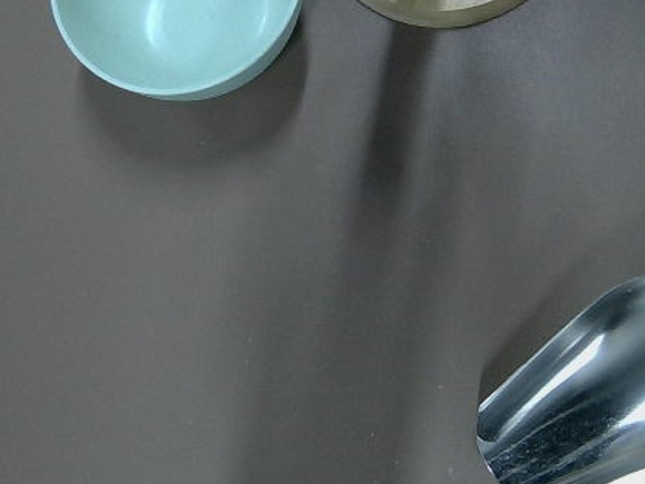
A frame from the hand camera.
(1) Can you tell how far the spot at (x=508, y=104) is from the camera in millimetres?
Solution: Roughly 387 millimetres.
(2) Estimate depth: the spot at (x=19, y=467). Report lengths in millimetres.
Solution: Maybe 405 millimetres.
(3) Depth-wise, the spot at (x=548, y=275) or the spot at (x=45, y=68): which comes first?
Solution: the spot at (x=548, y=275)
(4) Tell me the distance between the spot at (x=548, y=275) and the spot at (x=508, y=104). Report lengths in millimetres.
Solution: It comes to 97 millimetres.
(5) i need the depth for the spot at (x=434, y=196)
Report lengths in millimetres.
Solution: It's 387 millimetres away.
